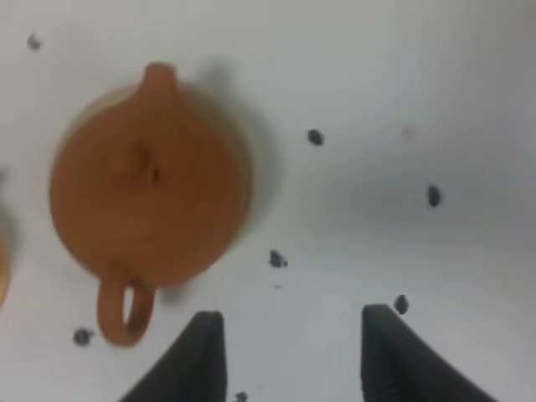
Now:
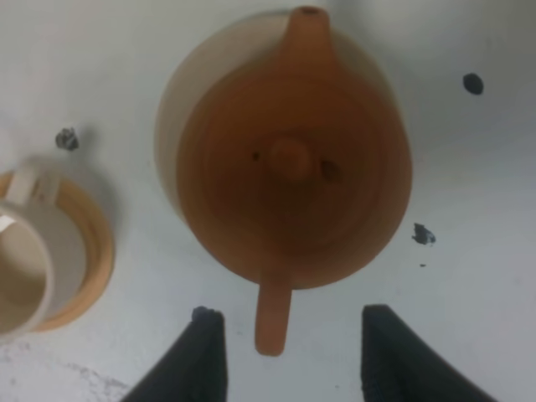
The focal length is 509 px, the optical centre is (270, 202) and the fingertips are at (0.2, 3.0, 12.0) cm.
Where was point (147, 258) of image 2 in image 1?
[37, 282]
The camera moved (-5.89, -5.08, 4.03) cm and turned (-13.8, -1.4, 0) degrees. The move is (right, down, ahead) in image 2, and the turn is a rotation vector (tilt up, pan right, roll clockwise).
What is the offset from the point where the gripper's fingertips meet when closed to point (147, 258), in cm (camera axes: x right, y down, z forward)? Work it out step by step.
Match in image 1: (37, 282)
Lens distortion: small
With the camera's turn undone = (37, 282) rotated by (13.8, 1.4, 0) degrees = (54, 158)
Shift in y = 158 - 258 = -100 px
Pixels from centre = 158 - 202 = -44 px
Depth = (focal length * move down - pixels from centre * move ahead) / shift = (509 * (-5.08) - (-44) * 4.03) / (-100) = (-2585.72 - (-177.32)) / (-100) = -2408.4 / (-100) = 24.1 cm
Right of the camera = (x - centre x) * depth / focal length = (147 - 270) * 24.1 / 509 = -5.8 cm
Down from the camera = (y - centre y) * depth / focal length = (258 - 202) * 24.1 / 509 = 2.7 cm
Offset = (right, down, depth) - fingertips = (-5.8, 2.7, 24.1) - (0.2, 3.0, 12.0) = (-6.0, -0.3, 12.1) cm
If I closed now, would that point be between the fingertips? no
